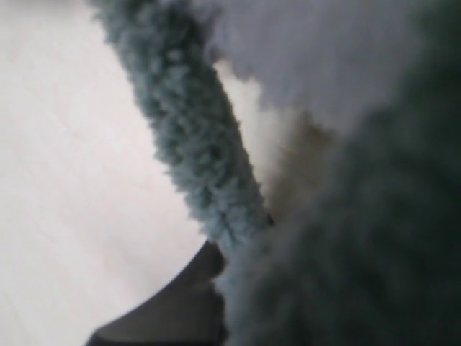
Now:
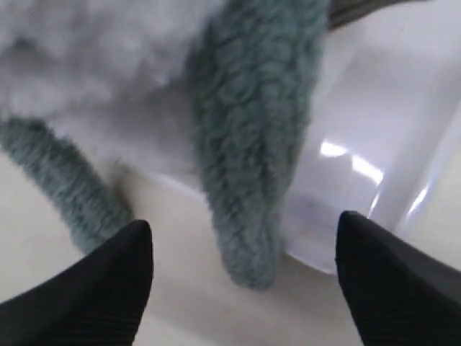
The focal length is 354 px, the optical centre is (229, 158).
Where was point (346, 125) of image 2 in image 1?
out of view
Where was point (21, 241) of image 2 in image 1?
[95, 168]
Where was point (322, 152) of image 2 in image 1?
out of view
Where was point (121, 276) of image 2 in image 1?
on the gripper
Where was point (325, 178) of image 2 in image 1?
out of view
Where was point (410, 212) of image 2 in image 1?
out of view
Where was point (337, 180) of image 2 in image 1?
out of view
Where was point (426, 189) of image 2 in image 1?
out of view
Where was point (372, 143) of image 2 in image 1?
out of view
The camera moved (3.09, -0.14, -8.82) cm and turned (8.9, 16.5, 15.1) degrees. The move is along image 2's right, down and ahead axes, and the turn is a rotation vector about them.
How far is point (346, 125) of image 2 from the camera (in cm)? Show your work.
Match in image 1: out of view, so can't triangulate
Estimated depth ≈ 18.5 cm
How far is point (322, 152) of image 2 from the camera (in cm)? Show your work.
Match in image 1: out of view, so can't triangulate
Estimated depth ≈ 18.7 cm
